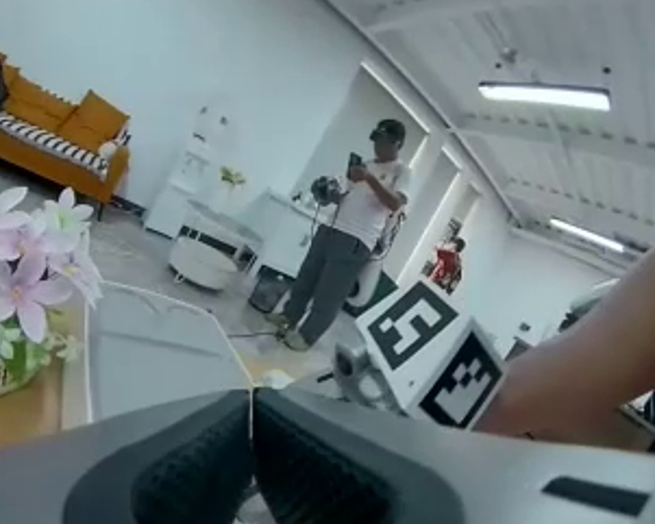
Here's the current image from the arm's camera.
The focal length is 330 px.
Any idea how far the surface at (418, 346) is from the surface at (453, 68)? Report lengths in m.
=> 4.14 m
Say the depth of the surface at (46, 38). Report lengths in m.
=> 1.65 m
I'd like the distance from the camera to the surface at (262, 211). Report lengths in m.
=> 3.31 m
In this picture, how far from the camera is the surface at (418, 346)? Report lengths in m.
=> 0.20 m
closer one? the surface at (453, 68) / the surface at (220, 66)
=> The surface at (220, 66)
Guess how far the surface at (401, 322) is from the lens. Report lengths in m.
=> 0.22 m
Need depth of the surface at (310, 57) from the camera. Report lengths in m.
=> 3.01 m
